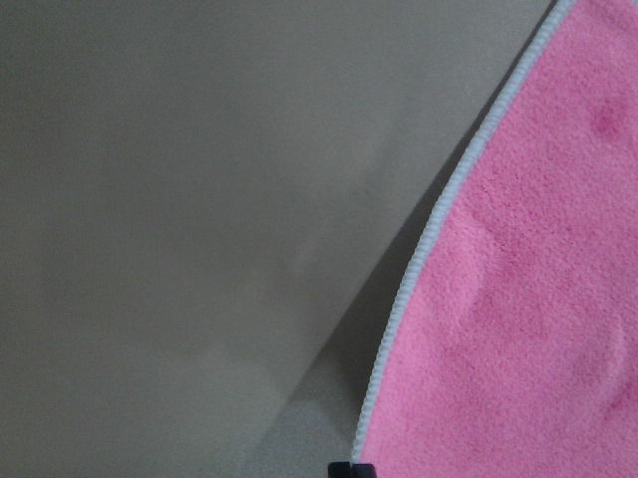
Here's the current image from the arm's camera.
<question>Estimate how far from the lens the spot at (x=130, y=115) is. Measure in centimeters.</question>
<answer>17.6 centimeters.</answer>
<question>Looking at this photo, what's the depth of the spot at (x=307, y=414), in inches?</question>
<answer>7.7 inches.</answer>
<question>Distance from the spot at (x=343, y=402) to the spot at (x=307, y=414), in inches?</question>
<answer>0.6 inches.</answer>
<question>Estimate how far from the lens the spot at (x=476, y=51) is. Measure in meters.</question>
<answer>0.194 meters.</answer>
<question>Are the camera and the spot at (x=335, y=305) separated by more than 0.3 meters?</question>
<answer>No.</answer>
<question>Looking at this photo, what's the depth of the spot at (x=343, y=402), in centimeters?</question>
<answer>19.9 centimeters.</answer>
